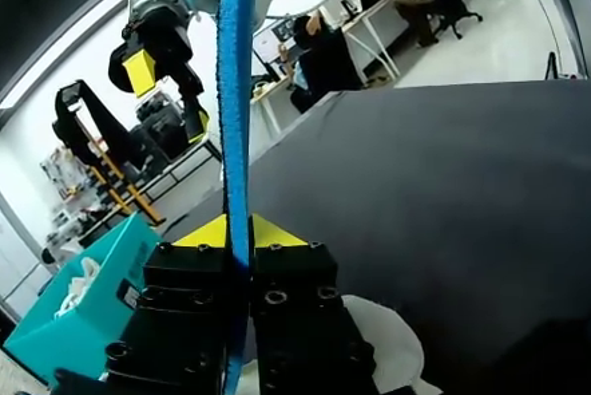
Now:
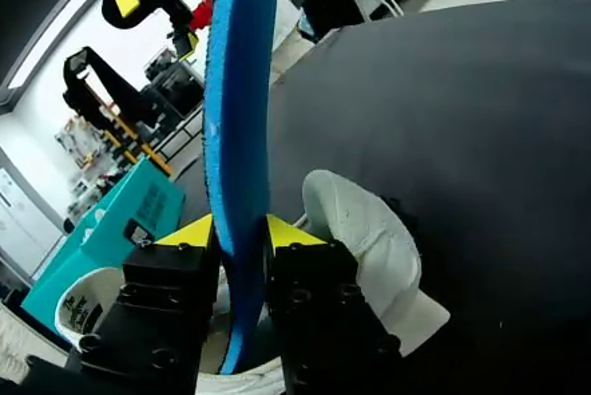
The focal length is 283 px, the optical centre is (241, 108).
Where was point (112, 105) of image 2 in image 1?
[101, 141]
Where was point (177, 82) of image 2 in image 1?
[166, 125]
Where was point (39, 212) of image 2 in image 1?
[18, 237]
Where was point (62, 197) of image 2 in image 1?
[42, 225]
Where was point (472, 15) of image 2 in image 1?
[477, 94]
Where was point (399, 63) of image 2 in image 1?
[402, 141]
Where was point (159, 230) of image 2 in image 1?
hidden
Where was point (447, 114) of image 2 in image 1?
[449, 203]
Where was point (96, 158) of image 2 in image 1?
[80, 191]
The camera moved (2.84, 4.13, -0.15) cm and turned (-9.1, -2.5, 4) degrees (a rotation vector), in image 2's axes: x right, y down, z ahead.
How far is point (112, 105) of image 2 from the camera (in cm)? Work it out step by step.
In image 1: (101, 141)
Lens distortion: too large to triangulate
Estimated depth ≈ 280.0 cm
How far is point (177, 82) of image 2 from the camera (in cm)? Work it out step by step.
In image 1: (166, 125)
Lens distortion: small
Without the rotation = (166, 125) rotated by (9.1, 2.5, -4) degrees = (179, 85)
Shift in y = 85 - 82 = 3 px, too small to triangulate
Estimated depth ≈ 266.1 cm
